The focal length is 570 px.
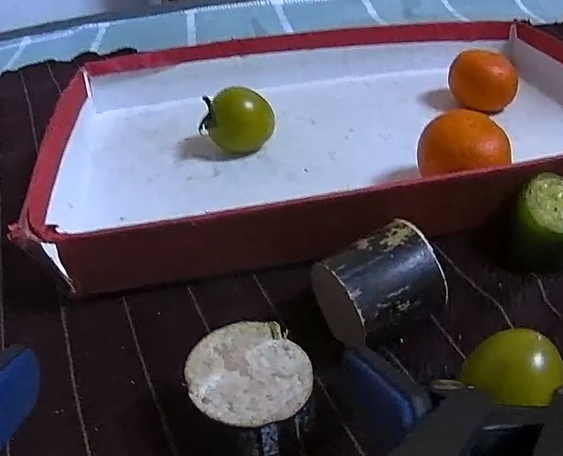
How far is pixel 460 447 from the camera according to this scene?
0.263ft

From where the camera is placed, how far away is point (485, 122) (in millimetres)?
242

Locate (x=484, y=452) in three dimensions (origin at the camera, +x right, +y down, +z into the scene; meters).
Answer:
(0.035, 0.037, 0.088)

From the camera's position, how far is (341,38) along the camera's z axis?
1.215 ft

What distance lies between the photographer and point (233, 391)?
0.467ft

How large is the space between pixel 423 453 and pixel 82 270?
15.0cm

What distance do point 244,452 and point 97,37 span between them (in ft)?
1.59

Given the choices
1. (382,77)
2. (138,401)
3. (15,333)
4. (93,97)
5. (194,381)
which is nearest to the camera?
(194,381)

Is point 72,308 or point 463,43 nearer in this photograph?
point 72,308

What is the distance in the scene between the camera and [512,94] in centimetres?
31.9

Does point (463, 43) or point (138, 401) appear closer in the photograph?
point (138, 401)

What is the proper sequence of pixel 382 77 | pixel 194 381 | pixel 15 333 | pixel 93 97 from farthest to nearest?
pixel 382 77, pixel 93 97, pixel 15 333, pixel 194 381

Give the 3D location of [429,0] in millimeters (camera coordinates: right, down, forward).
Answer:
(163, -237, 563)

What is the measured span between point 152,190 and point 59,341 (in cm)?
10.0

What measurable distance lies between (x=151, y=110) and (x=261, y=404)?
254mm

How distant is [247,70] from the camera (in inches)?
14.30

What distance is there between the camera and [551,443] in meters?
0.08

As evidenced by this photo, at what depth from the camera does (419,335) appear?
0.19 m

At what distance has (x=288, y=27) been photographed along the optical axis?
51.4cm

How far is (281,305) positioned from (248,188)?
0.08m

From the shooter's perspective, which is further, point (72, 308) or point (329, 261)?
point (72, 308)

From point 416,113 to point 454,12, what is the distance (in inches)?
10.91

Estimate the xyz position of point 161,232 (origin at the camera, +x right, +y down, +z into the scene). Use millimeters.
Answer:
(-41, 2, 195)
